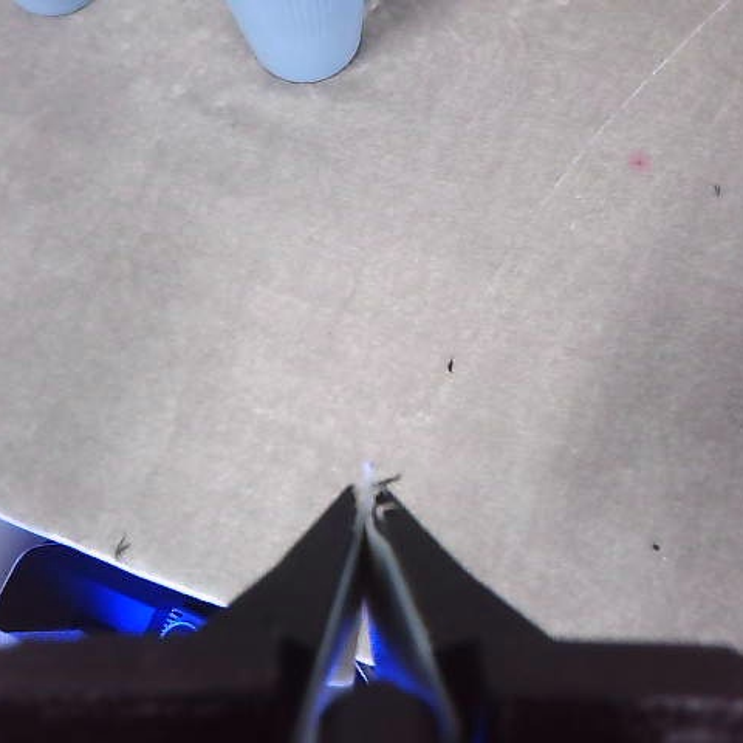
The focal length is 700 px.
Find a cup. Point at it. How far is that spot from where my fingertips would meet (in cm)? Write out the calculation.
Where the fingertips would meet: at (367, 503), depth ≈ 13.4 cm
Cup: at (302, 39), depth ≈ 30.7 cm
Forward = object depth − fingertip depth = 30.7 − 13.4 = 17.3 cm
Right of the fingertips ≈ -2.9 cm
Down from the fingertips ≈ -17.1 cm
Distance = √(forward² + right² + down²) = √(17.3² + (-2.9)² + (-17.1)²) = 24.5 cm
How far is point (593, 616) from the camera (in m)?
0.287
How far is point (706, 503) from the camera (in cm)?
29.4
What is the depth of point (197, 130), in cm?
34.6
